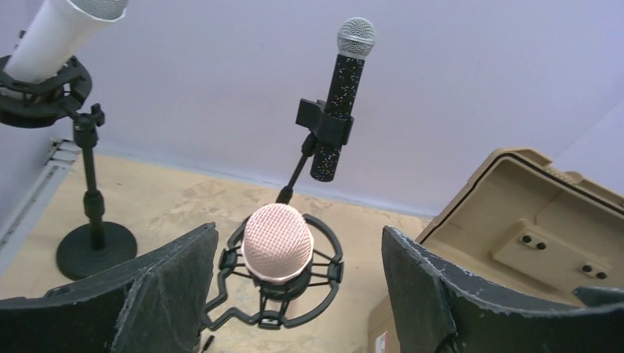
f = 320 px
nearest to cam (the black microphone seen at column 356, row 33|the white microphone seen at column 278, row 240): The white microphone
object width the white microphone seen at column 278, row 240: 0.05 metres
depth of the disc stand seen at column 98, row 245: 0.50 metres
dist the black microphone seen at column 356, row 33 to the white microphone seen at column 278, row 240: 0.31 metres
